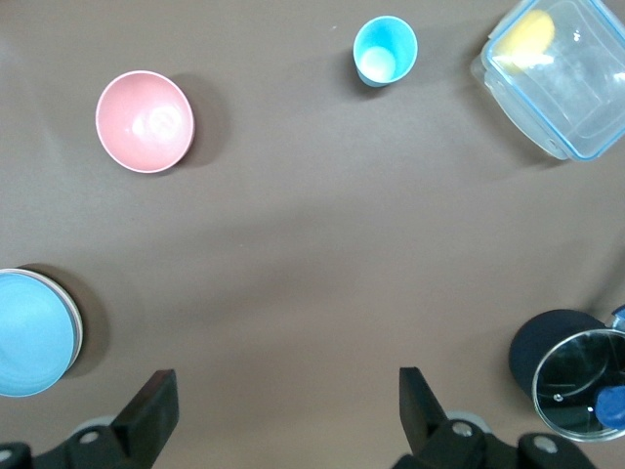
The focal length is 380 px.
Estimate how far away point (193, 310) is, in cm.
61.6
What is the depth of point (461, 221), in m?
0.570
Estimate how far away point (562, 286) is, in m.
0.581
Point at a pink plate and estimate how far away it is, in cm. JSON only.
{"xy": [144, 116], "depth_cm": 55.0}
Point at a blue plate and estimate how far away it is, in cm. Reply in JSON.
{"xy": [40, 319], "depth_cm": 60.8}
